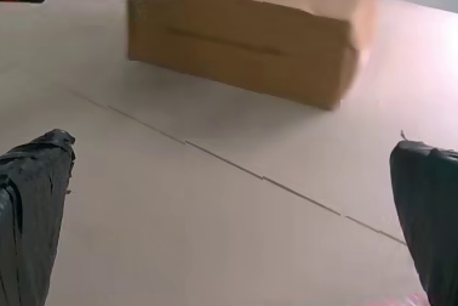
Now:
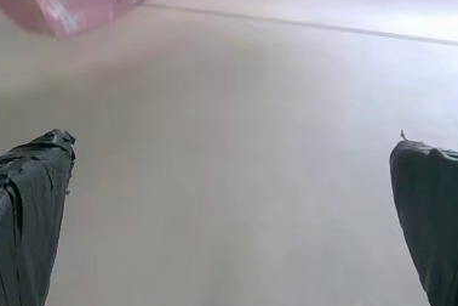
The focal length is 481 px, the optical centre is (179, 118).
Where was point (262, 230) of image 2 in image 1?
out of view
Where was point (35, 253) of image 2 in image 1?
on the gripper
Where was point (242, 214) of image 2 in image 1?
out of view
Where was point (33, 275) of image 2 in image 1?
on the gripper
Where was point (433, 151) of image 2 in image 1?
on the gripper
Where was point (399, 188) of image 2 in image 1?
on the gripper
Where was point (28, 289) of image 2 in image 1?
on the gripper
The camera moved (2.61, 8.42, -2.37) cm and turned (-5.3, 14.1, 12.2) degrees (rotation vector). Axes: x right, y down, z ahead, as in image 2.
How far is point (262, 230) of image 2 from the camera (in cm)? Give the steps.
Match in image 1: out of view, so can't triangulate
Estimated depth ≈ 20.9 cm
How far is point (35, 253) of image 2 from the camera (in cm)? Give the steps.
Match in image 1: it moves with the camera, so can't triangulate
Estimated depth ≈ 8.0 cm
